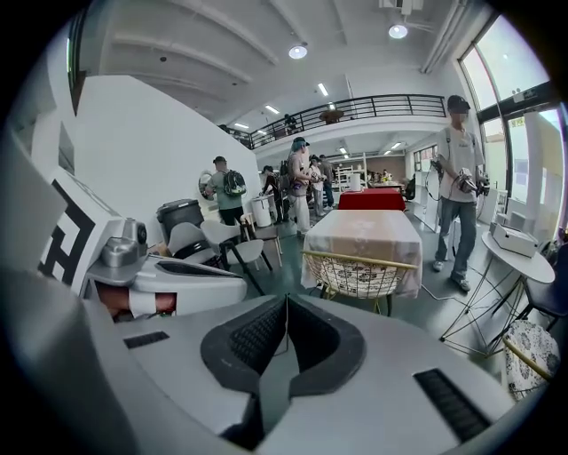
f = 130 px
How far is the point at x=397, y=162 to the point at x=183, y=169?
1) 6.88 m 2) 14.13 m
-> 1)
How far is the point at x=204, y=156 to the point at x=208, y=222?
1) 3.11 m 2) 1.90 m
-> 2)
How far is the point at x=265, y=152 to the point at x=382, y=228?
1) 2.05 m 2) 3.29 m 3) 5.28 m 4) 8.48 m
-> 3)
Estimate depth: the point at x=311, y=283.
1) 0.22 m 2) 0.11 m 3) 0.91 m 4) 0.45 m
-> 3)
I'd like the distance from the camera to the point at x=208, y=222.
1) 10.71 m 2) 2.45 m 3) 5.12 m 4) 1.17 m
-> 4)
